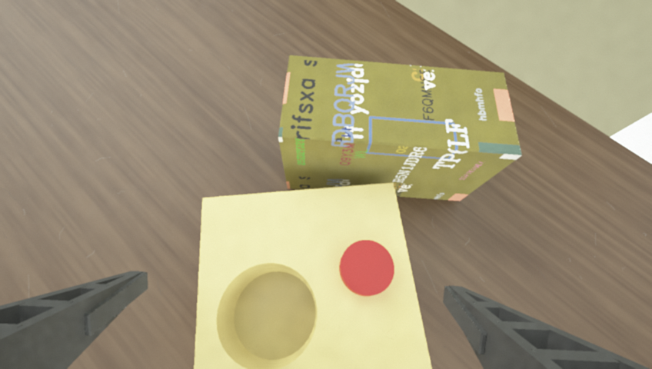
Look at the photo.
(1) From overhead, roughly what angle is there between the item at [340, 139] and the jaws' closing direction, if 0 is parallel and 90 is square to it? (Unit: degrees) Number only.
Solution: 1
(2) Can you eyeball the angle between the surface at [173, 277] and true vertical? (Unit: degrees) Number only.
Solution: 90
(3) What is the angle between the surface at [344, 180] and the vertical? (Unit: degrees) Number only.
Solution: 0
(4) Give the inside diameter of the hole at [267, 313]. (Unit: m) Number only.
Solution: 0.043
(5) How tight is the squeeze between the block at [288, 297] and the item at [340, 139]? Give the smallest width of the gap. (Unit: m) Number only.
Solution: 0.006
